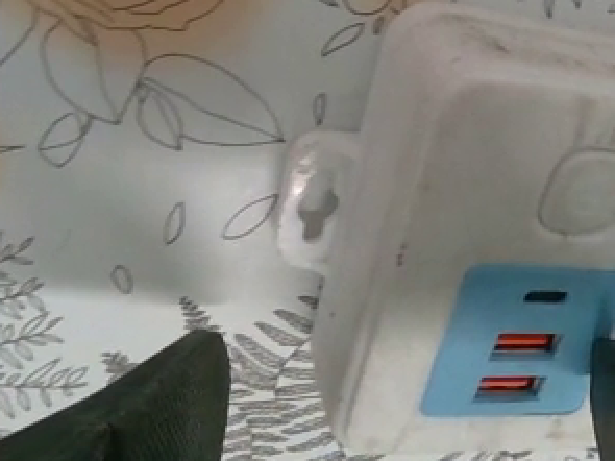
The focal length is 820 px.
Estimate the camera's range to pixel (63, 274). No need to be exact. -> 6 inches
Depth-wise, which is further back, pixel (192, 305) or pixel (463, 36)? -> pixel (192, 305)
Report the point-to-point distance between pixel (63, 274) and pixel (192, 305). No need to be exact. -> 1 inch
Would you say pixel (470, 28) lies more than 9 inches from where the camera is? -> no
